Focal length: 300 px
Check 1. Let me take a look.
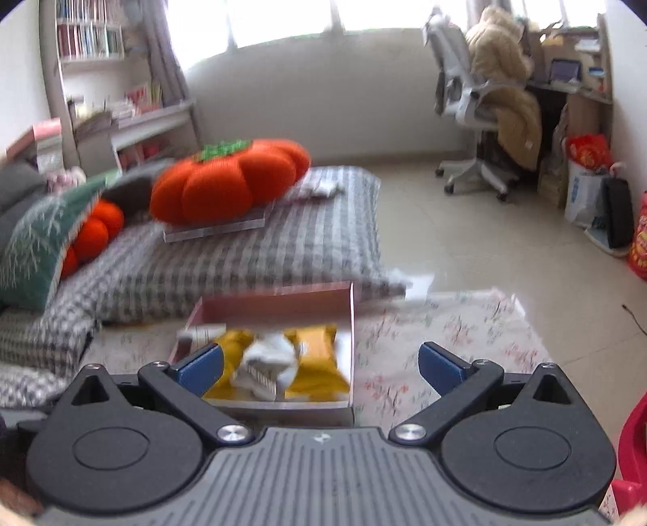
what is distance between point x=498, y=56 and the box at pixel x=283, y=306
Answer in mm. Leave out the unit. 1676
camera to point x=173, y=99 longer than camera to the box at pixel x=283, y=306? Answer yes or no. yes
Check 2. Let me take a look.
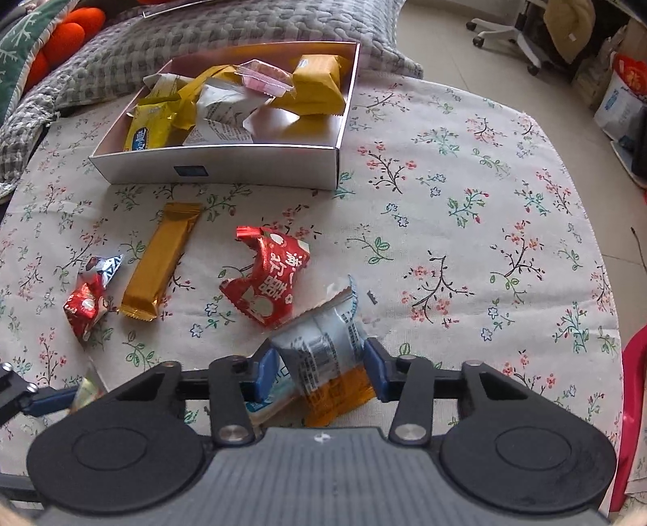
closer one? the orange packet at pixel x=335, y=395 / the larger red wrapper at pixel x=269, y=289 orange packet
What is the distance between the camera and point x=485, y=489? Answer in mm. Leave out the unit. 37
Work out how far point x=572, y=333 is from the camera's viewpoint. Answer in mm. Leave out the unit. 180
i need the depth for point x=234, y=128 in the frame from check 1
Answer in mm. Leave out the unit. 1968
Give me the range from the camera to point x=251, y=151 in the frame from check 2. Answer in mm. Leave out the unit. 199
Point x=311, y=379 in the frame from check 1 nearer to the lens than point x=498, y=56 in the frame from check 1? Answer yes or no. yes
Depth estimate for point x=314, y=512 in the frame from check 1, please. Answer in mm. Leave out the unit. 35
